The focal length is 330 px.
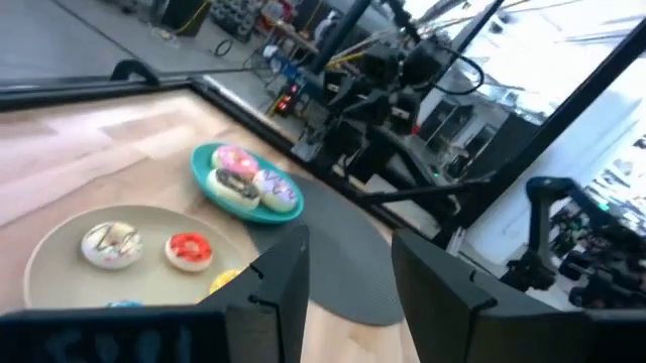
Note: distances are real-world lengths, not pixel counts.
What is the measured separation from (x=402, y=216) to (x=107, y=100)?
597 mm

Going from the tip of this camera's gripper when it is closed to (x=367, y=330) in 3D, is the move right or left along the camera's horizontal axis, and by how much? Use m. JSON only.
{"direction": "right", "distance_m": 0.041}

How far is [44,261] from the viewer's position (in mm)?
240

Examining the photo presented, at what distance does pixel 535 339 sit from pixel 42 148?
0.42 meters

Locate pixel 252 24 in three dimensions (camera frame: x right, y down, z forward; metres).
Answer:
(-0.917, -2.016, 4.079)

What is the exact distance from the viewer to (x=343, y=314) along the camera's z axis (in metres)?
0.40

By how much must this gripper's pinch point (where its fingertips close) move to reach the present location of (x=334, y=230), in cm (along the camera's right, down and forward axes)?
(0.4, 5.4, 41.8)

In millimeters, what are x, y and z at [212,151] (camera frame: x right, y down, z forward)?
(-174, -51, 502)

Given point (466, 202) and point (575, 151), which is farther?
point (575, 151)

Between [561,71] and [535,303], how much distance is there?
155.22 inches

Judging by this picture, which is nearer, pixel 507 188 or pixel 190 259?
pixel 190 259

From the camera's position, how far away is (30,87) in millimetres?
373

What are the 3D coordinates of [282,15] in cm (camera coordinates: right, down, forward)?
(-53.0, -205.7, 393.9)

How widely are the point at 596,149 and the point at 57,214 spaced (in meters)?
3.82

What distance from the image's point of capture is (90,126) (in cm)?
37.9

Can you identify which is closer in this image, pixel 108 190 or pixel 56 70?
pixel 108 190

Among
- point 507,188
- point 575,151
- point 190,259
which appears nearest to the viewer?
point 190,259

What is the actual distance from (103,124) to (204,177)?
0.13 metres

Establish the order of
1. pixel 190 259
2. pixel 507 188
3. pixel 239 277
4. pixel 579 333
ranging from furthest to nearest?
pixel 507 188 → pixel 190 259 → pixel 239 277 → pixel 579 333

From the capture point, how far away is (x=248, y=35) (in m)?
4.14

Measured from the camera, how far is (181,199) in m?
0.38

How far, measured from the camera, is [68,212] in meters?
0.28

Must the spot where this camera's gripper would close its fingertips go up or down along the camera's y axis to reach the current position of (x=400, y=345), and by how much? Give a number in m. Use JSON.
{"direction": "down", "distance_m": 0.185}

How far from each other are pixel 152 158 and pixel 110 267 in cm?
17.1

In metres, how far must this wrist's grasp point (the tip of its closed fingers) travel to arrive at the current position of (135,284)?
0.24

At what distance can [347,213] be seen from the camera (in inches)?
23.61

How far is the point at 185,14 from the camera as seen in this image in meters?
3.35
